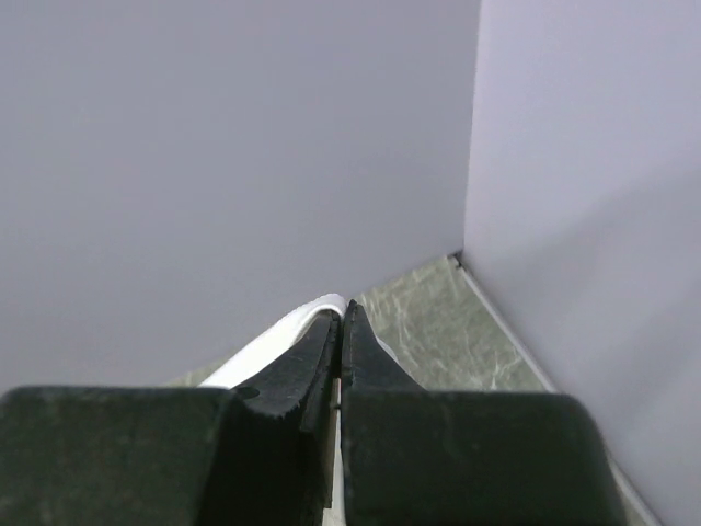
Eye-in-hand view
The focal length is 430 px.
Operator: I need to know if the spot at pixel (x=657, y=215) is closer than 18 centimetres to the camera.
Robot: no
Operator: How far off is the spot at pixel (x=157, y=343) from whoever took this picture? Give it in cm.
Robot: 63.2 centimetres
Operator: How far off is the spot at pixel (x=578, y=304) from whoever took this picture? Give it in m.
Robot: 0.509 metres
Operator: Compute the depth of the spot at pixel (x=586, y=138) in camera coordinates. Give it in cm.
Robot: 39.1 centimetres
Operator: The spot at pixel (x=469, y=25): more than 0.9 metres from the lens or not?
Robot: no
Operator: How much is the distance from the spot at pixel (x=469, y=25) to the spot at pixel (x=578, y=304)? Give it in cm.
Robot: 34.1 centimetres
